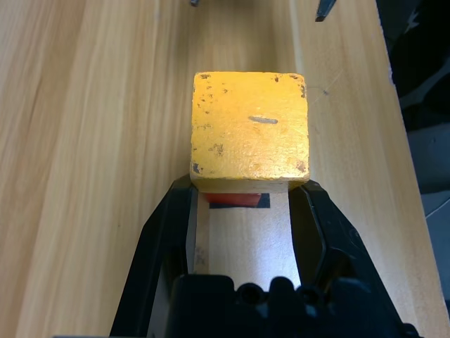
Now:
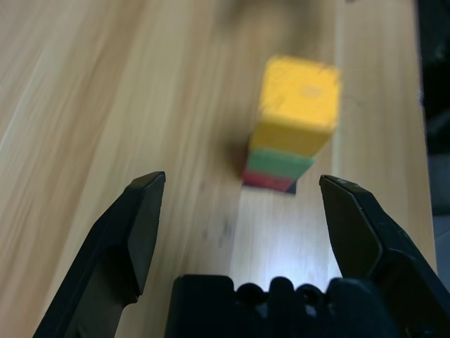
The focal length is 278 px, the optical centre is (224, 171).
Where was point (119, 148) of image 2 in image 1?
[71, 185]
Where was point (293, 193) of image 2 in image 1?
[267, 207]
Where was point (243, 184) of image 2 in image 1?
[210, 206]
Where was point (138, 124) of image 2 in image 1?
[89, 156]
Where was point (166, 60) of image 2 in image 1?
[112, 80]
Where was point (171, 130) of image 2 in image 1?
[126, 156]
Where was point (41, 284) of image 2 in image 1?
out of view
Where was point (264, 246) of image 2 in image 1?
[241, 269]
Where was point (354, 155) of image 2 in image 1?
[328, 151]
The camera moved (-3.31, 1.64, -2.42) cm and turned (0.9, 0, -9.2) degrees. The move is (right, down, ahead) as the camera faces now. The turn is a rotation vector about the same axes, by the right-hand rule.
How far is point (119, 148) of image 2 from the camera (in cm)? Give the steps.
Match in image 1: (71, 185)
Lens distortion: small
Without the rotation = (71, 185) rotated by (-0.9, 0, 9.2) degrees = (70, 165)
Shift in x = 70 - 119 = -49 px
Pixels from centre = 70 - 224 = -154 px
Depth = (focal length * move right - pixels from centre * move ahead) / shift = (278 * (-3.31) - (-154) * (-2.42)) / (-49) = (-920.18 - 372.68) / (-49) = -1292.86 / (-49) = 26.4 cm
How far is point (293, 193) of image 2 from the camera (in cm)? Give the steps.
Match in image 1: (267, 207)
Lens distortion: small
Without the rotation = (267, 207) rotated by (-0.9, 0, 9.2) degrees = (260, 218)
Shift in x = 260 - 293 = -33 px
Pixels from centre = 260 - 224 = 36 px
Depth = (focal length * move right - pixels from centre * move ahead) / shift = (278 * (-3.31) - 36 * (-2.42)) / (-33) = (-920.18 - (-87.12)) / (-33) = -833.06 / (-33) = 25.2 cm
